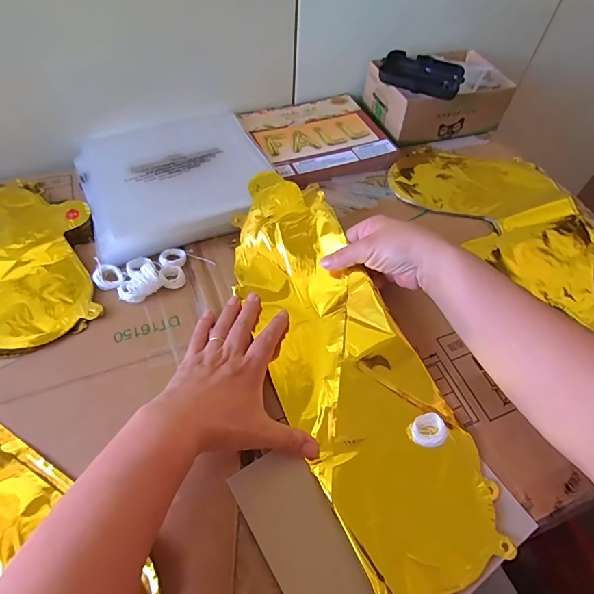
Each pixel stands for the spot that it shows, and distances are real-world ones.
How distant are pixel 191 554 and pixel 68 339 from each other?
229mm

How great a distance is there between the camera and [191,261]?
447mm

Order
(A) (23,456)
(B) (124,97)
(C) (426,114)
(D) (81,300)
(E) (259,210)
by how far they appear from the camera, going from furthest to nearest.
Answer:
(B) (124,97) > (C) (426,114) > (E) (259,210) > (D) (81,300) > (A) (23,456)

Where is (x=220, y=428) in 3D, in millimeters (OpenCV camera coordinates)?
(-57, 97, 291)

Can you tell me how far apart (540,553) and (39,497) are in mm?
730

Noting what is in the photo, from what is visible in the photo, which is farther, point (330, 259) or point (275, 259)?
point (275, 259)

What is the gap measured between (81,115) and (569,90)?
134.5 cm

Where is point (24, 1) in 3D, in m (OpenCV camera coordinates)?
(-0.394, -0.429, 0.568)

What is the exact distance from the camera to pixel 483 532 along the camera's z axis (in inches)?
12.12

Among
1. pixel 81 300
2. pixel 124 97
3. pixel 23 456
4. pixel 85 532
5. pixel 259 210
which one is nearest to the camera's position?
pixel 85 532

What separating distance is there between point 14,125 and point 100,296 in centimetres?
37.8

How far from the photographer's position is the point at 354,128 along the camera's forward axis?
1.939 ft

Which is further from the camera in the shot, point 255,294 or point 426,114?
point 426,114

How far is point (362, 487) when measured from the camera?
0.325 metres

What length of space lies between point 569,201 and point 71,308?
0.632 metres

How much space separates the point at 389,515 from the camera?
316 millimetres

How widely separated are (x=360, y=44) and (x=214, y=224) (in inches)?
15.48

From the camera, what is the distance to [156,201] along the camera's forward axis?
1.550 ft

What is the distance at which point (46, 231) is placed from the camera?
445 mm

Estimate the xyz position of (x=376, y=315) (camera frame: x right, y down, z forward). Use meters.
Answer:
(0.079, 0.018, 0.394)

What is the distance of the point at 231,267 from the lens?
1.455 ft

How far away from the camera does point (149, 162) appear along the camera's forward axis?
0.509m
